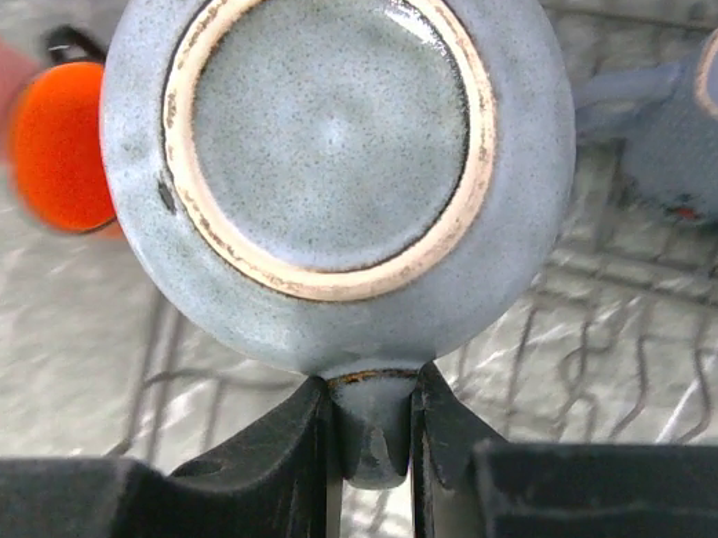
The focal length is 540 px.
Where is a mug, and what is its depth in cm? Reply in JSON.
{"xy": [339, 153], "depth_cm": 8.3}
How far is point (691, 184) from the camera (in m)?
0.231
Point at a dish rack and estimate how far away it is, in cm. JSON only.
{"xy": [651, 333], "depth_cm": 29.3}
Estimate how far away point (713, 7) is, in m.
0.283
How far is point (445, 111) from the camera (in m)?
0.084
